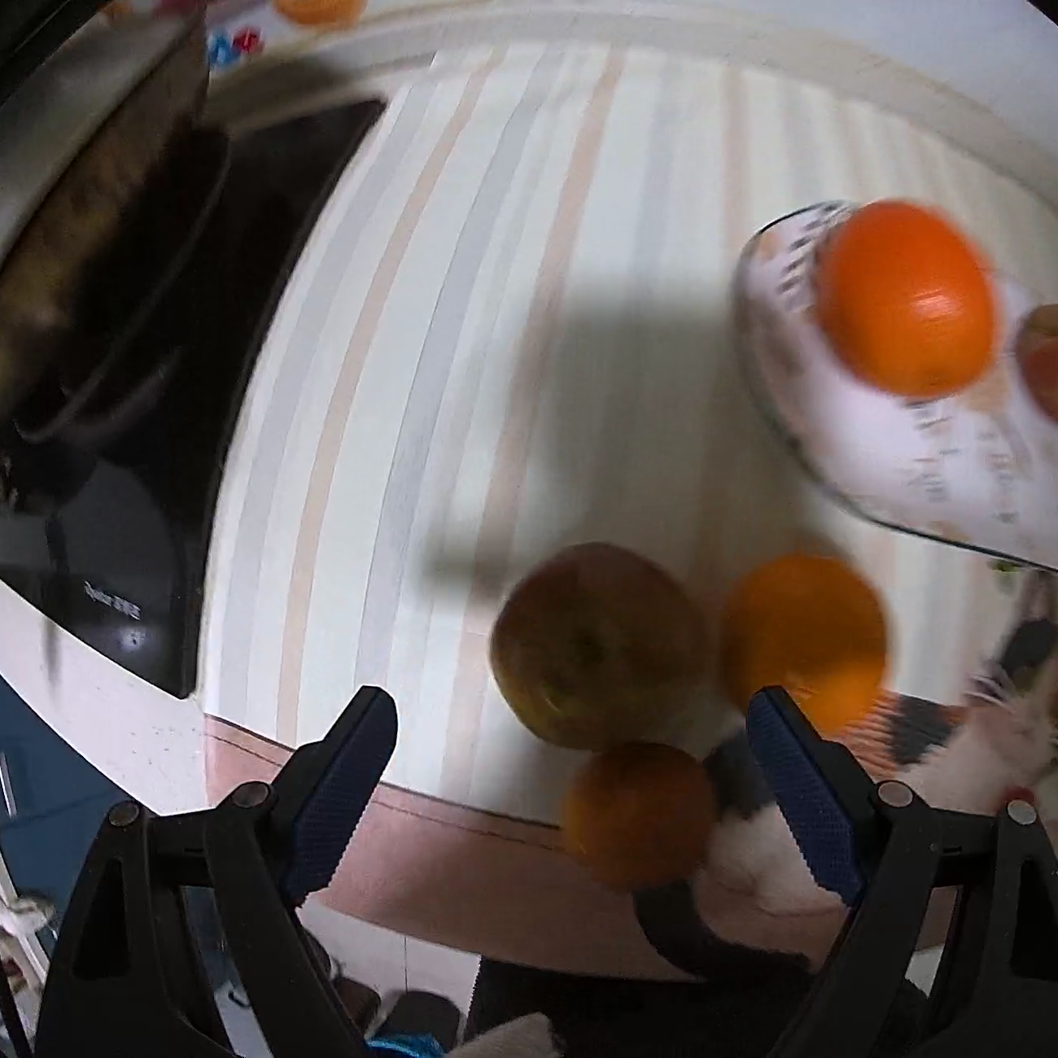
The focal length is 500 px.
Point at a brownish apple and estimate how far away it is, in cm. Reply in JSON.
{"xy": [598, 642], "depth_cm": 13.3}
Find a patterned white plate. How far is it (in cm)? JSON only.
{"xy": [964, 481], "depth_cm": 17.5}
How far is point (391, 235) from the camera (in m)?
0.210
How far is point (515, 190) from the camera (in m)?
0.208
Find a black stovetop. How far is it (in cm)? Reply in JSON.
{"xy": [158, 455], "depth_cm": 20.6}
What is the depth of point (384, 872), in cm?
18.6
